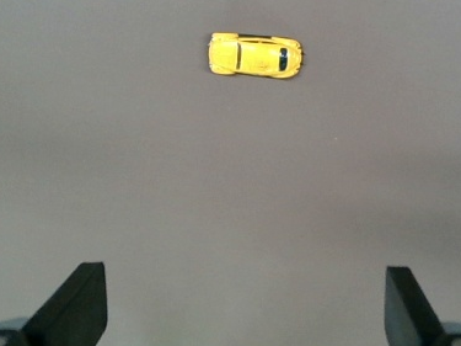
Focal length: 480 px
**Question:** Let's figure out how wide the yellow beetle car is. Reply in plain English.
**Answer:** Maybe 44 mm.

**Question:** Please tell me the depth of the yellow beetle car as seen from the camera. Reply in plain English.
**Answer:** Maybe 537 mm.

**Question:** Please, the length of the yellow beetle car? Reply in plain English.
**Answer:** Best guess, 105 mm.

